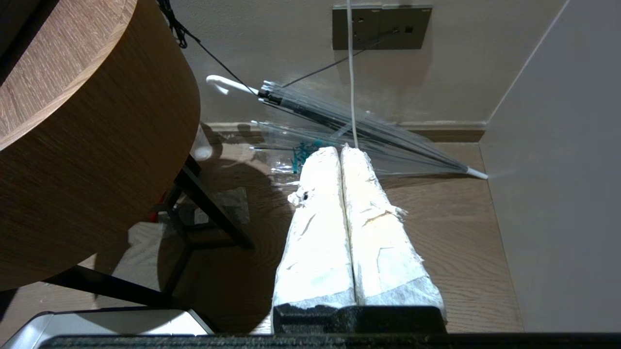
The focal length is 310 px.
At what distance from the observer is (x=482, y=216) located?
2.492 ft

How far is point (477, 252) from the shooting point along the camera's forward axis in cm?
72.2

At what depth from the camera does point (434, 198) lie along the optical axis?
31.12 inches

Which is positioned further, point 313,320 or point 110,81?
point 110,81

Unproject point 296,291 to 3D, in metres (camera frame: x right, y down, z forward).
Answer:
(-0.003, 0.026, 0.070)

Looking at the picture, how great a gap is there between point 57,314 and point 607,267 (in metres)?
0.817

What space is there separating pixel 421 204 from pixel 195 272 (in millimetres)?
583

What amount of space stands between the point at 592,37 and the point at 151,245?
38.61 inches

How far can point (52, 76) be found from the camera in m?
0.245

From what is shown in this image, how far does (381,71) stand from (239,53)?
1.007ft

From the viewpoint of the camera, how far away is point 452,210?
2.538ft

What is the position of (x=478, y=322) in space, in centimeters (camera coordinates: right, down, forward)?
(35.7, 30.8, 65.8)

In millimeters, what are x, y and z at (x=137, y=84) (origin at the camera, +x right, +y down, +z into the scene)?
(-156, -84, 279)

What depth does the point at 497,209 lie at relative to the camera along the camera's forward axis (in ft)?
2.489

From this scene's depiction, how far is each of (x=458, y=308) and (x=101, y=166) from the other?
709 millimetres

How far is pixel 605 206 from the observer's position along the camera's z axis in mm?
441

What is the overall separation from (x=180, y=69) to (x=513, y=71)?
67.0 centimetres

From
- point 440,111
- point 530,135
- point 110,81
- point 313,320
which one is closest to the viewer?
point 313,320

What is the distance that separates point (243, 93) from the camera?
2.356 feet

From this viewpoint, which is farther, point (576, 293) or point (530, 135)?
point (530, 135)

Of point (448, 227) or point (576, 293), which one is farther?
point (448, 227)

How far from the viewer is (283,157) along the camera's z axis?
0.766m

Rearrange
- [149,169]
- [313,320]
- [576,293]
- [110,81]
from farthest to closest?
[576,293] → [149,169] → [110,81] → [313,320]
